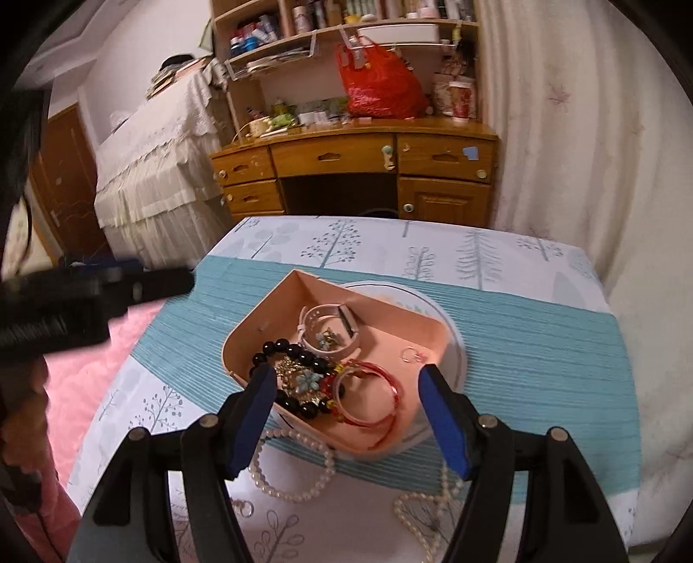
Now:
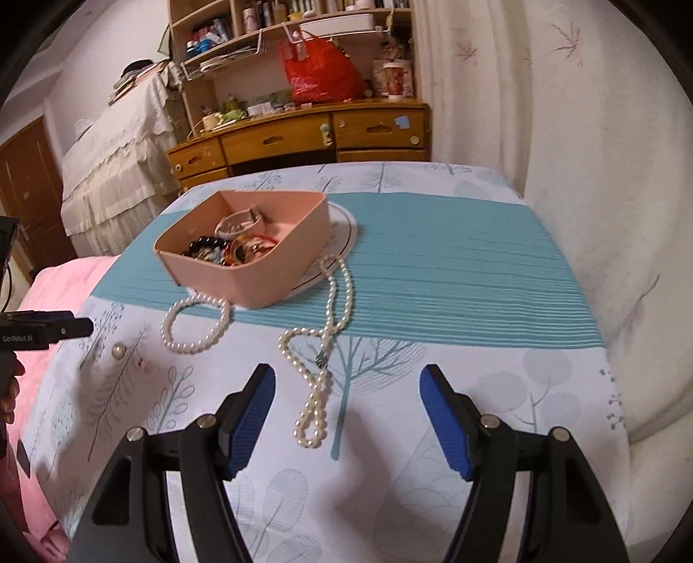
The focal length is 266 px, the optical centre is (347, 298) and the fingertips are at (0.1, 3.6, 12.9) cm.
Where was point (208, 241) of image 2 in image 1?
[292, 351]
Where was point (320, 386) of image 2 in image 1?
[434, 551]
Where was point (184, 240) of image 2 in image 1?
[255, 335]
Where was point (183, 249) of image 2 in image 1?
[255, 349]
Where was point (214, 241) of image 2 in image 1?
[300, 355]
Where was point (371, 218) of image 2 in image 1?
[479, 337]
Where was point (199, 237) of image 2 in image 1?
[277, 340]
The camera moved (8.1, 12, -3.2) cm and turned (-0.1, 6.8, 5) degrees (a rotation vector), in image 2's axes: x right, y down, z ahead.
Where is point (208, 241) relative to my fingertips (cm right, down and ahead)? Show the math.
Same point in image 1: (292, 351)
Lens distortion: too large to triangulate
Estimated depth ≈ 26.6 cm
Right of the camera ≈ -15.7 cm
Down from the camera ≈ -6.4 cm
Offset = (right, down, depth) − fingertips = (-15.7, -6.4, 26.6) − (0.1, 3.6, 12.9) = (-15.8, -10.0, 13.7) cm
Between the fingers? no
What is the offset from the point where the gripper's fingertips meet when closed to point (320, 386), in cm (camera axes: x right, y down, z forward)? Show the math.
Same point in image 1: (434, 551)
Lens distortion: too large to triangulate
Estimated depth ≈ 16.0 cm
Right of the camera ≈ -1.7 cm
Down from the camera ≈ 5.6 cm
Offset = (right, down, depth) − fingertips = (-1.7, 5.6, 16.0) − (0.1, 3.6, 12.9) = (-1.8, 2.0, 3.1) cm
Between the fingers? no
